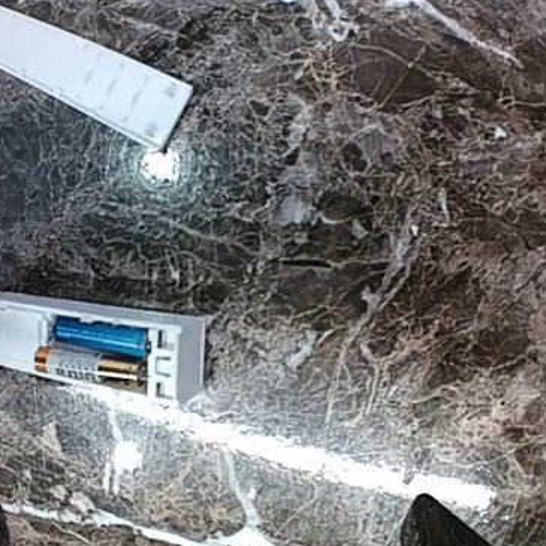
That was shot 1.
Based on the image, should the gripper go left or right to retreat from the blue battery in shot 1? Right
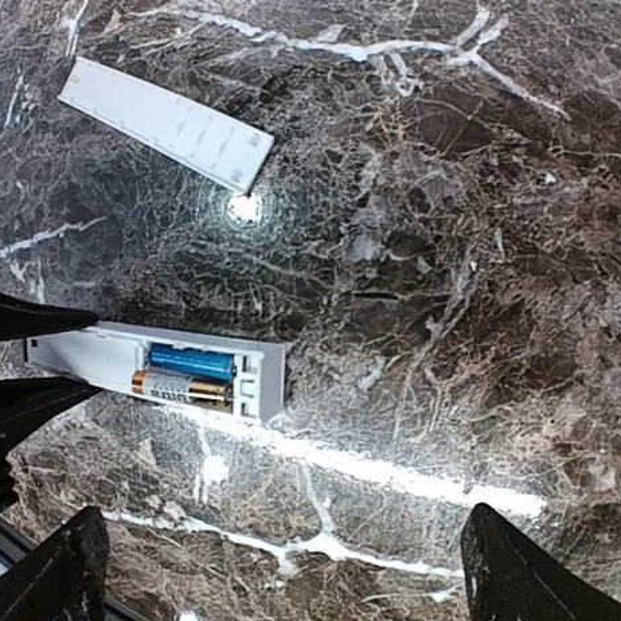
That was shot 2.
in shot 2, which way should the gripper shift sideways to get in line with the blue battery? Left
